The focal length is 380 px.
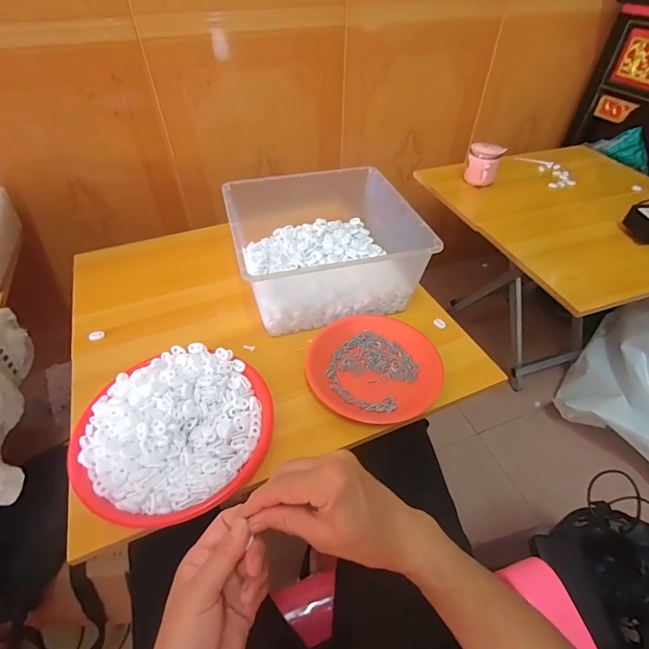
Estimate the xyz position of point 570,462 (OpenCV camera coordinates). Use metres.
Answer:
(0.648, 0.363, 1.006)

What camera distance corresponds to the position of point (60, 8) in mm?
653

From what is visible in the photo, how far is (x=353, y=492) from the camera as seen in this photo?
10.84 inches

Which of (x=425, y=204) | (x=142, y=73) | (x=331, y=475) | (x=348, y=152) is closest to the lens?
(x=331, y=475)

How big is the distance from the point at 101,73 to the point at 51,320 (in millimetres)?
625

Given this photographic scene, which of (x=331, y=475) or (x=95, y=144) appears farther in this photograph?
(x=95, y=144)

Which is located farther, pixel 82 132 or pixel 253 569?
pixel 82 132

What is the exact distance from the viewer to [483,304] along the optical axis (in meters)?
1.204

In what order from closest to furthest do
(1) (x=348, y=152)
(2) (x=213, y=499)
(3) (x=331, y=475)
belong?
(3) (x=331, y=475) < (2) (x=213, y=499) < (1) (x=348, y=152)

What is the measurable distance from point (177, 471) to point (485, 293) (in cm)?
103.4

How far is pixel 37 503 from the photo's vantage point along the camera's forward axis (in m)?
0.607

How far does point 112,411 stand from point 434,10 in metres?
1.045

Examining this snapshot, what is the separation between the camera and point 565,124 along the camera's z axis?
47.16 inches

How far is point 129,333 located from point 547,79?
129.8 centimetres

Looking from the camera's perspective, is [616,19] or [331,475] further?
[616,19]

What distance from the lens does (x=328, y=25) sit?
0.808 metres

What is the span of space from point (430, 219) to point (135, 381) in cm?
98.1

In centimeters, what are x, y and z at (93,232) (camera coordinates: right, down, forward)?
(-56.2, -22.5, 93.0)

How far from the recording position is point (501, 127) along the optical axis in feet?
3.972

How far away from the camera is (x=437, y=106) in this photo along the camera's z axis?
1042mm

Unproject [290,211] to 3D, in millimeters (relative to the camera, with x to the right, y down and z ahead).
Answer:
(-68, -224, 758)

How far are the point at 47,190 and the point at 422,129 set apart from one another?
0.952 meters

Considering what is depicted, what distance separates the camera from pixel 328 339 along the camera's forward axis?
594 millimetres
